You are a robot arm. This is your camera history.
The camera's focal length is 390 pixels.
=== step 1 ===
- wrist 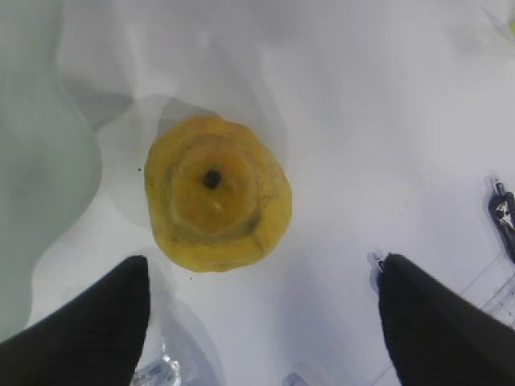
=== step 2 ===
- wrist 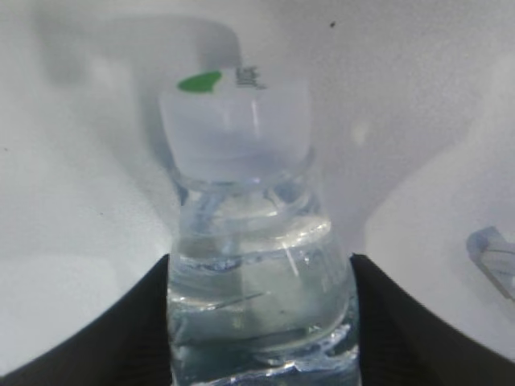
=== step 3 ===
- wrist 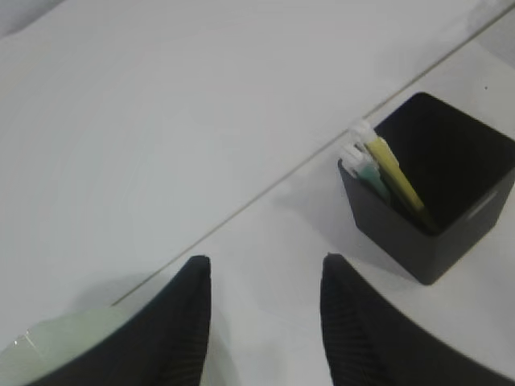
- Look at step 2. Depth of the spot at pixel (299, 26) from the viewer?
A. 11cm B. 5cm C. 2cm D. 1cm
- A
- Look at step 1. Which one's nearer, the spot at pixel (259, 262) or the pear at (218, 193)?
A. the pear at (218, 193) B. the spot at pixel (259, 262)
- A
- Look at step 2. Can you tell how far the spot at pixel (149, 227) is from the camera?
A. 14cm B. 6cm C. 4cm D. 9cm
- A
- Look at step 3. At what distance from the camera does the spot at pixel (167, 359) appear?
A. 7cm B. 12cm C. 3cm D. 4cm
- A
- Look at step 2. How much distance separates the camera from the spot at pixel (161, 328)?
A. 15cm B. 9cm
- B
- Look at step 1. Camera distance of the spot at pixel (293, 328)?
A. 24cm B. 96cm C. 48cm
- A
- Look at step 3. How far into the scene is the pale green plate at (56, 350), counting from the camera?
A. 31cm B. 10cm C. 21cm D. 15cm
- A
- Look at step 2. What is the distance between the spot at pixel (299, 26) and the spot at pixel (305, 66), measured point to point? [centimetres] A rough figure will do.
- 1cm
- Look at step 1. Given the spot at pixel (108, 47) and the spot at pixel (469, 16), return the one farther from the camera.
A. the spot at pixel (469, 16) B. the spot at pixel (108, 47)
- A
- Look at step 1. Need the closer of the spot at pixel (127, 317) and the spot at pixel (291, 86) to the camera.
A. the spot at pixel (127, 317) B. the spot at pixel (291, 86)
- A
